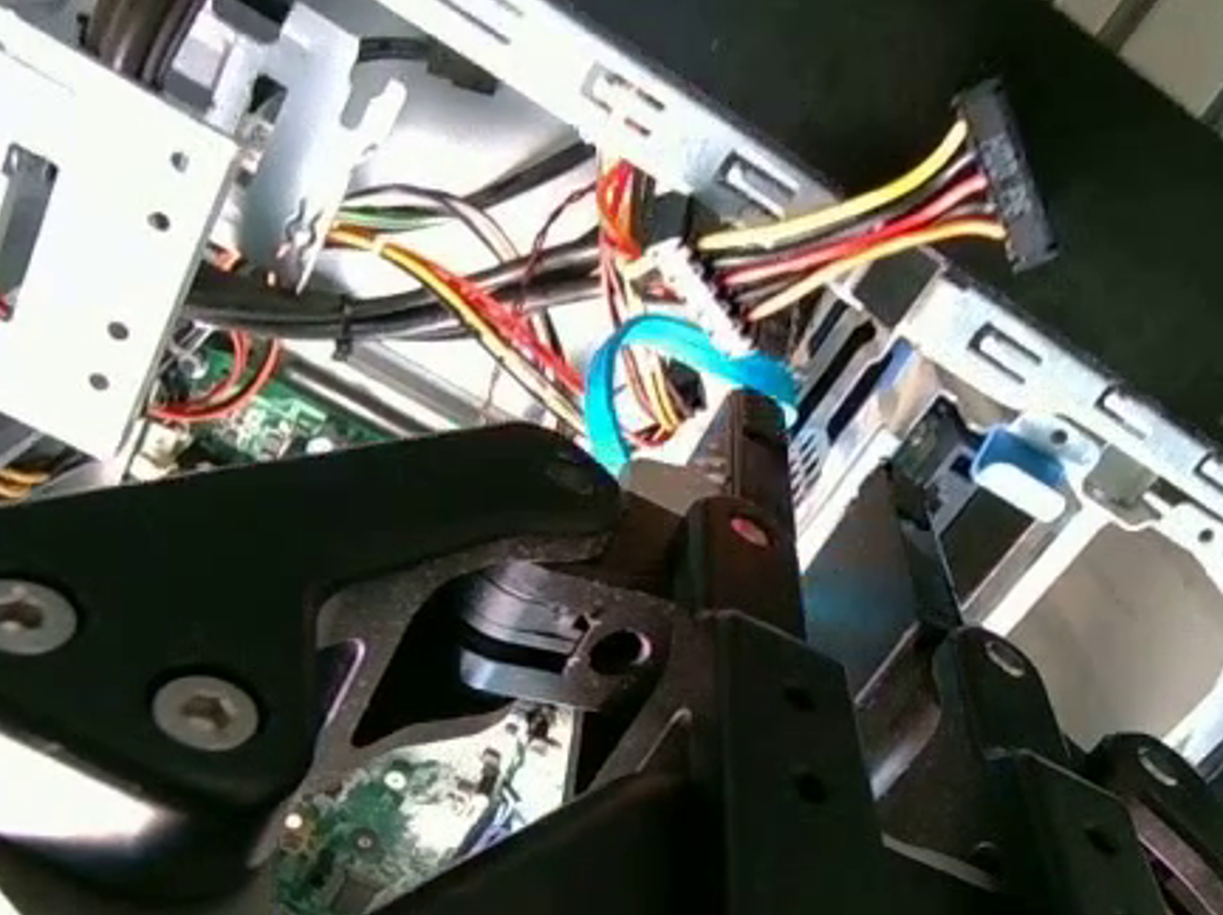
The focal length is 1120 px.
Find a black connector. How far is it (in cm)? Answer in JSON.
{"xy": [998, 168], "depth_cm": 14.2}
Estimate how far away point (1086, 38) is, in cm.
14.8
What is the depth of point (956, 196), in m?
0.151
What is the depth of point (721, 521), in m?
0.122
